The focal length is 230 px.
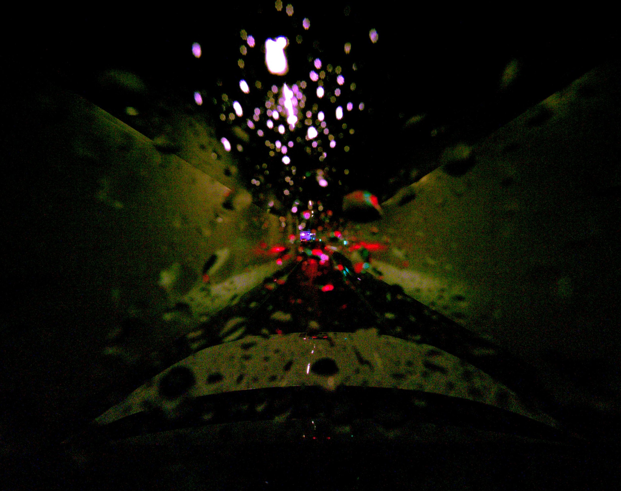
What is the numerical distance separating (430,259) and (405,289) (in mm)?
1827

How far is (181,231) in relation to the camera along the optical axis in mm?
3964

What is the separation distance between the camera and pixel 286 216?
1732cm

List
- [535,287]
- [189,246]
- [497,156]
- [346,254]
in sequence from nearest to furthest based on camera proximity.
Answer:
[535,287], [497,156], [189,246], [346,254]

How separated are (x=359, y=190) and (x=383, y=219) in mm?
5497

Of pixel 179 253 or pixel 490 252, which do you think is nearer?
pixel 490 252

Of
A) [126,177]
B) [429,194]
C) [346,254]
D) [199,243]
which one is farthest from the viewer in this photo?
[346,254]

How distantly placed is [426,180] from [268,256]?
7485 mm

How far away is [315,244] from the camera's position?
76.0 feet

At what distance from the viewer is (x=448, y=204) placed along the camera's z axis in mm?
4442

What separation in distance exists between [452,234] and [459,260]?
50 cm

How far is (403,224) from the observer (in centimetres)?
681

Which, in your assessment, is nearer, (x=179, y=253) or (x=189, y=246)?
(x=179, y=253)

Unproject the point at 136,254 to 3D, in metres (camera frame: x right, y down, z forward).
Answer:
(-2.30, 0.13, 2.99)

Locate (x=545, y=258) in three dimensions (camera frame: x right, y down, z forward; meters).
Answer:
(2.57, 0.16, 2.59)

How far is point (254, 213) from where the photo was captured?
8.70m

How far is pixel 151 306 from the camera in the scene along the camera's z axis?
125 inches

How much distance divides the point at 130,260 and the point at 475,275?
4.96m

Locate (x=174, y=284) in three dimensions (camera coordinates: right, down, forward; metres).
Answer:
(-2.26, 0.65, 3.74)

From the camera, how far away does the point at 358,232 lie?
14.8m

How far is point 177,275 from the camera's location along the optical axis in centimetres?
383

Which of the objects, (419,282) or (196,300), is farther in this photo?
(419,282)

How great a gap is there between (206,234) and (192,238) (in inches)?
21.6
